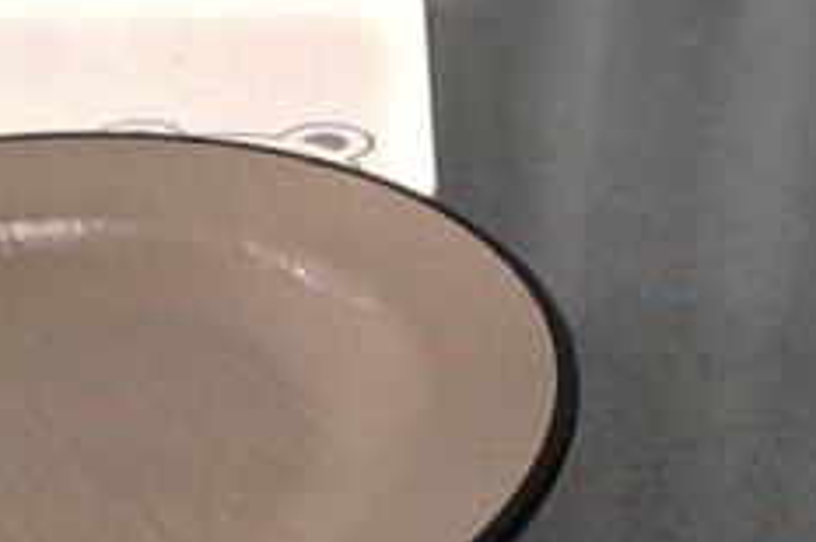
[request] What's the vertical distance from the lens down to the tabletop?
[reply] 192 millimeters
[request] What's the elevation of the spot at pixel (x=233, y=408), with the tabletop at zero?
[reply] 18 millimeters
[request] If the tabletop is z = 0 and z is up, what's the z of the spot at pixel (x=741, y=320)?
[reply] 0 millimeters
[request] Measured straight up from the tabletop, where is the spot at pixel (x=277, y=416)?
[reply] 18 millimeters
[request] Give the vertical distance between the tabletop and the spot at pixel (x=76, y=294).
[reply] 29 millimeters
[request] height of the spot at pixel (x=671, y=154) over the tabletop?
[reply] 0 millimeters
